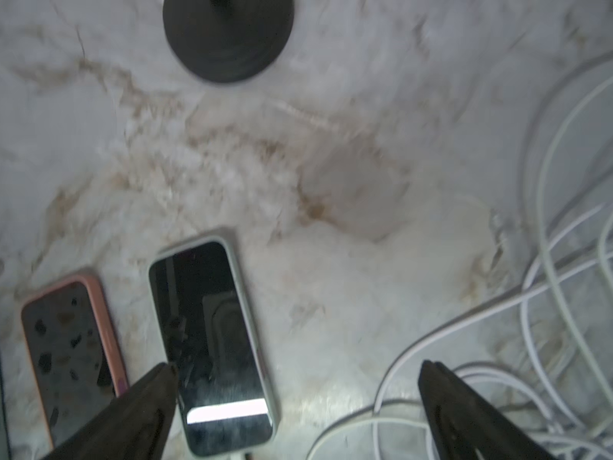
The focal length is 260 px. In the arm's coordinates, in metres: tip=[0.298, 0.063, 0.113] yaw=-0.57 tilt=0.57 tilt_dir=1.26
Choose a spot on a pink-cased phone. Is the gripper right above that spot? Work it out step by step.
Pink-cased phone: pixel (68, 365)
Going straight down, the gripper lands at: (324, 312)
Gap right in the image ≈ -0.210 m
Gap up in the image ≈ -0.047 m
Image right, in the arm's axes = (cos(yaw), sin(yaw)) = (cos(-0.57), sin(-0.57)) = (0.842, -0.540)
Image up, in the arm's axes = (-sin(yaw), cos(yaw)) = (0.540, 0.842)
Move = gap right × image right + gap up × image up = -0.210 × (0.842, -0.540) + (-0.047) × (0.540, 0.842) = (-0.202, 0.074) m
Target = tip + move = (0.298, 0.063) + (-0.202, 0.074) = (0.096, 0.137) m
Distance to move = √((-0.202)² + 0.074²) = 0.215 m
Lined up (within 0.02 m)? 0.215 ≥ 0.02, so no
